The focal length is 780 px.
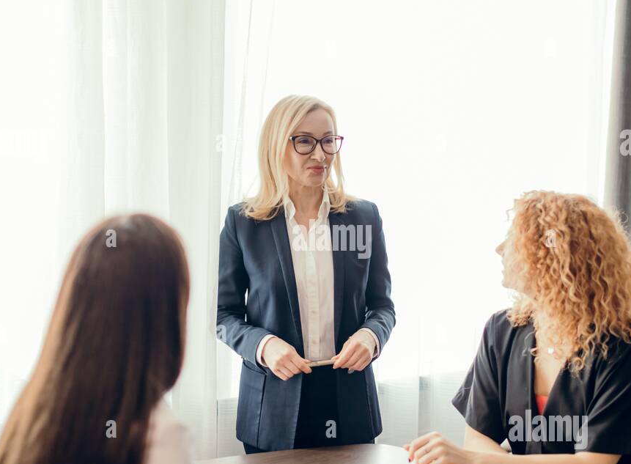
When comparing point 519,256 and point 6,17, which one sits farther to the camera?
point 6,17

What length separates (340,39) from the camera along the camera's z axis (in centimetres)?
283

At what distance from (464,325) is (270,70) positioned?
51.3 inches

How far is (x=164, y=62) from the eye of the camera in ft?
7.89

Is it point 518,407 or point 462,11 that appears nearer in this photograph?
point 518,407

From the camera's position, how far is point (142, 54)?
7.78 ft

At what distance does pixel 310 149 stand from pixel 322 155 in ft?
0.13

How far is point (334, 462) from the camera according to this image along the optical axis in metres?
1.90

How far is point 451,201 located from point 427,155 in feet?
0.74

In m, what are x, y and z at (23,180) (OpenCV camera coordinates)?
(-0.83, -0.14, 2.23)

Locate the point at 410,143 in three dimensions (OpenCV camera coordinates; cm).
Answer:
(36, -34, 298)

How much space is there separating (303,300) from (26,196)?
2.77ft

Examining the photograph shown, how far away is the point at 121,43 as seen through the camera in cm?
234

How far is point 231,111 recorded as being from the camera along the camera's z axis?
2.57m

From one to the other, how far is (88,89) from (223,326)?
2.58 feet

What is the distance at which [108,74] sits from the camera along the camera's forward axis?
235 centimetres

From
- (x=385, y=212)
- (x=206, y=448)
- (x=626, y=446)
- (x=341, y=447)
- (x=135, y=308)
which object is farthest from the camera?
(x=385, y=212)

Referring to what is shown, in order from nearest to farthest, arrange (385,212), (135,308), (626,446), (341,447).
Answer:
(135,308), (626,446), (341,447), (385,212)

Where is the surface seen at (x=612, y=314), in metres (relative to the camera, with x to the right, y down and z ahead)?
(0.69, 0.19, 1.79)

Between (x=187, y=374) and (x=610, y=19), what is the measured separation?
2.39 m

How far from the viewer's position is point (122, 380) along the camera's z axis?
863 mm

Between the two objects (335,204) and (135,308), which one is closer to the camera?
(135,308)

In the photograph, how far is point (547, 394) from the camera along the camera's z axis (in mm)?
1882
